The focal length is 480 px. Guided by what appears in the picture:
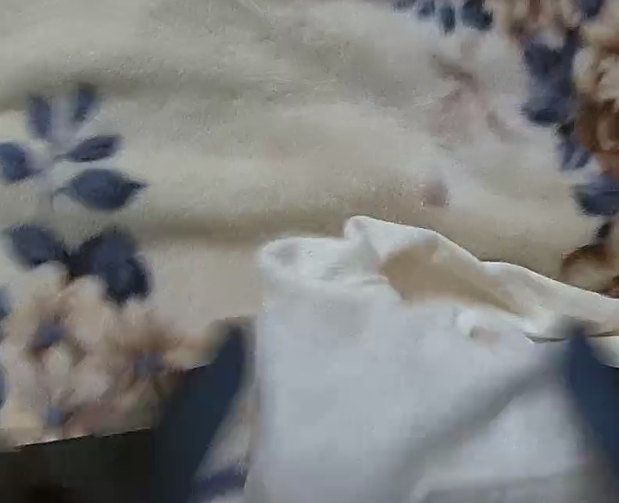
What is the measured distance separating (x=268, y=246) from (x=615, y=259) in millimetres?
171

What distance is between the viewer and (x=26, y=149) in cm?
17.8

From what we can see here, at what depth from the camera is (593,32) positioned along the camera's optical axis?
0.672ft

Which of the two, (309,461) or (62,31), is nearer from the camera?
(309,461)

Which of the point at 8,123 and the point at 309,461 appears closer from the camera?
the point at 309,461

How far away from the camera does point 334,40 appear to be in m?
0.19

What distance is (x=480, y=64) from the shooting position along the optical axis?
199 millimetres

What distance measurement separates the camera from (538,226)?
201mm

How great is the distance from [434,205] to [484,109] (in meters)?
0.05

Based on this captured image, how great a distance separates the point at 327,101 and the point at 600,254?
6.00 inches

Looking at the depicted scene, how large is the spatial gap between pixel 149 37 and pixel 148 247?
0.09 metres

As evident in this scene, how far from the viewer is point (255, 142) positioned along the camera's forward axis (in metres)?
0.19

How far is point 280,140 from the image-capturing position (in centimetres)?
19.0

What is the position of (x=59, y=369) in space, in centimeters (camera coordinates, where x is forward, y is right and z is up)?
(18.0, -10.7, -5.2)

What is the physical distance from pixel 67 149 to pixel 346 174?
120mm

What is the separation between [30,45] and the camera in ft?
0.58

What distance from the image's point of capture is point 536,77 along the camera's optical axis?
0.20 meters

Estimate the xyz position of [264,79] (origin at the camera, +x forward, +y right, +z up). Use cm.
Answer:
(19.0, -2.0, 7.0)

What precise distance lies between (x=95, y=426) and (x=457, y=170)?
193 mm

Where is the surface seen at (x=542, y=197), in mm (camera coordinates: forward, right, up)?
(202, 107, 23)

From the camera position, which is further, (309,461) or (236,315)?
(236,315)
